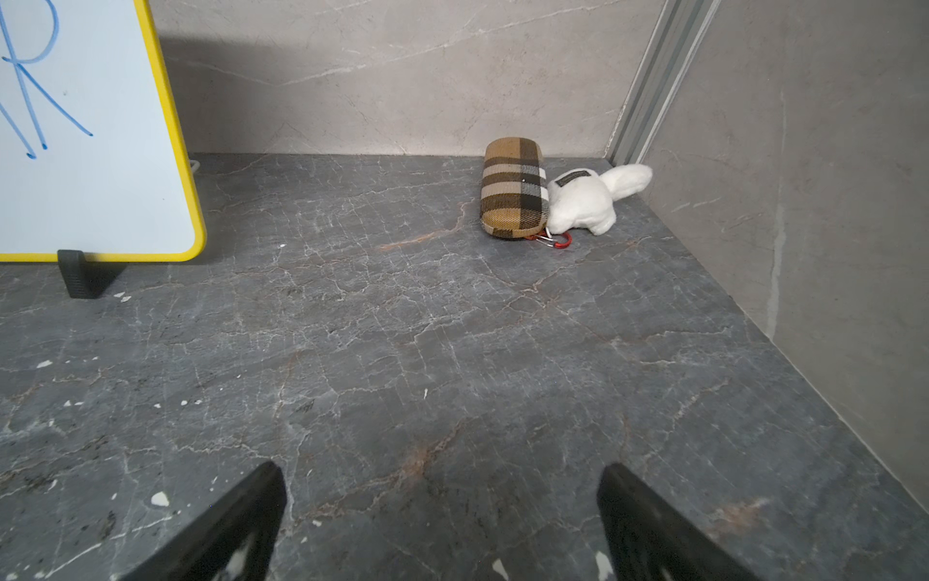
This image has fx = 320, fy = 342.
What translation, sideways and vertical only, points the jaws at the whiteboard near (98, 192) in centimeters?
left 22.8 centimeters, up 4.7 centimeters
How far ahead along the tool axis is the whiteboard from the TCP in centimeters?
15.0 centimeters
